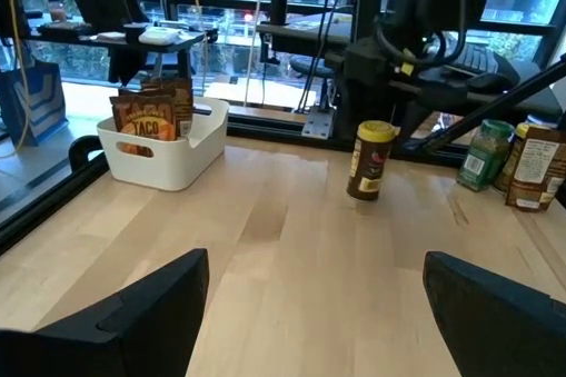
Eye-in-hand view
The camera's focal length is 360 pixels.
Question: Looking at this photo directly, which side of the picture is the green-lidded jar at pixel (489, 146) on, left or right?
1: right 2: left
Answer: 1: right

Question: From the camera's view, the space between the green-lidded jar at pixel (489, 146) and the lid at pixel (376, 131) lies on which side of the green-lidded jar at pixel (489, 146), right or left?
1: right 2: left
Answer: 2: left

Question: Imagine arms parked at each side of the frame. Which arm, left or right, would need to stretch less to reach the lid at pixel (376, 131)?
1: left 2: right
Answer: 2: right

